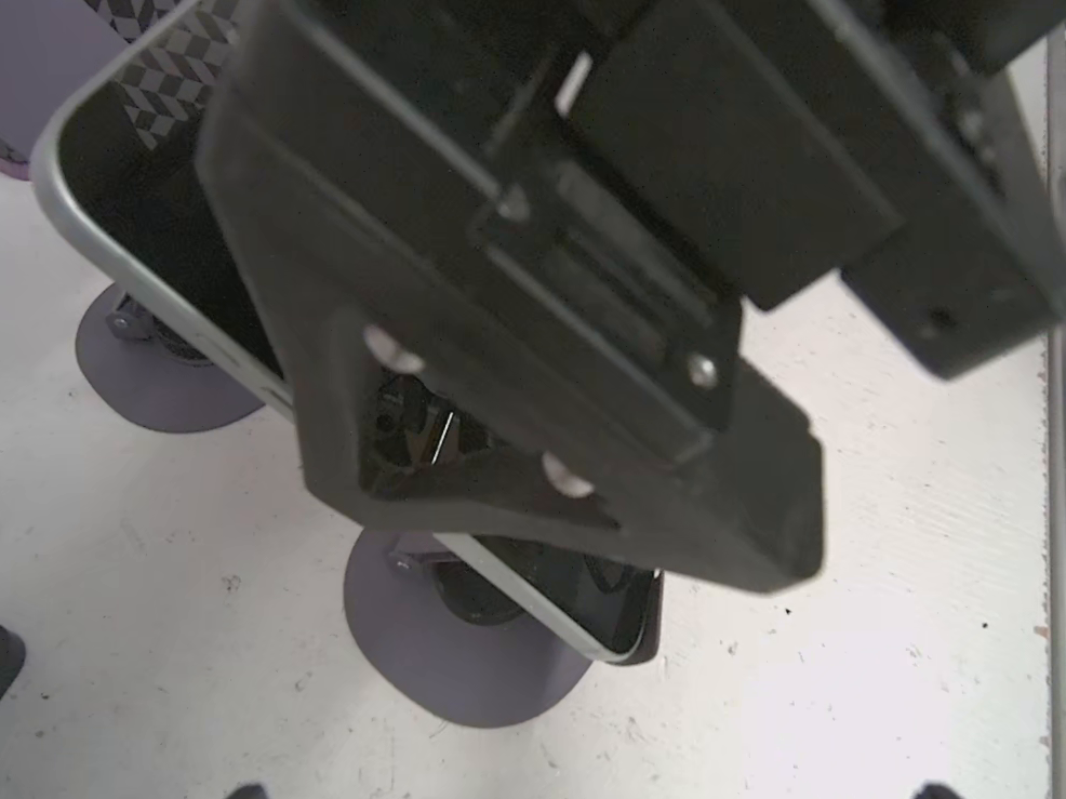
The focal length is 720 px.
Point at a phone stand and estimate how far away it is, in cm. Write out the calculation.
Position in the image: (445, 636)
Edge pixels: (348, 560), (542, 713)
Size in pixels = sqrt((542 - 348)^2 + (713 - 560)^2) = 247 px
Actual size ≈ 7.3 cm
Distance from the camera = focal length * actual size / size in pixels = 720 * 7.3 / 247 = 21.3 cm
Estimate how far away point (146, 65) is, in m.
0.108
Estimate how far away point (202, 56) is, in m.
0.116
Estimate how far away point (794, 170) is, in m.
0.059
